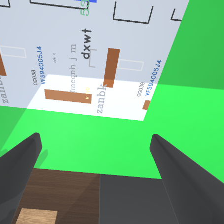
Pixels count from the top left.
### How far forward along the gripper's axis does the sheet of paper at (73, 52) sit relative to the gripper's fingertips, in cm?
15.2

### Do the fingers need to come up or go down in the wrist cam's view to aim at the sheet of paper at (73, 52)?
up

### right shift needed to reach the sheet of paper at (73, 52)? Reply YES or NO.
NO

